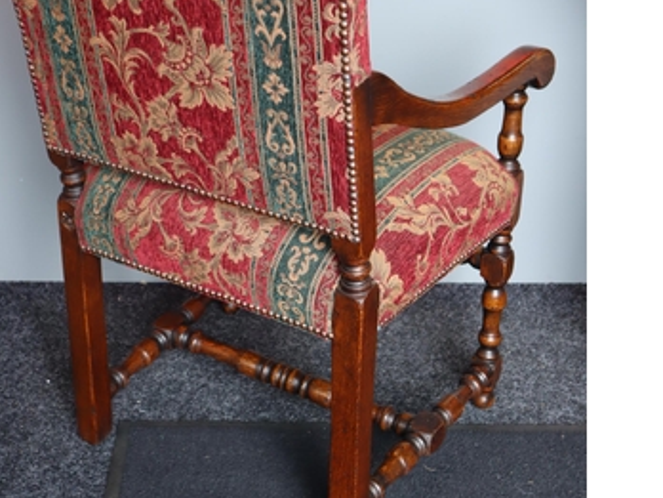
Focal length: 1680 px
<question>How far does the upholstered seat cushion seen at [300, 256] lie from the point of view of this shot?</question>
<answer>Around 2.5m.</answer>
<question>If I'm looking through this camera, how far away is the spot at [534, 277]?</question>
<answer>The camera is 3.5m from the spot at [534, 277].</answer>
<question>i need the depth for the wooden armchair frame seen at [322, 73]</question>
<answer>About 2.3m from the camera.</answer>
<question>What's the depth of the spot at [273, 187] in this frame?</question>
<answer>2.5m or so.</answer>
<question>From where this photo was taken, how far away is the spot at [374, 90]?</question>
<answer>It's 2.4m away.</answer>
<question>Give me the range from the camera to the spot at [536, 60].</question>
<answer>It's 2.7m away.</answer>
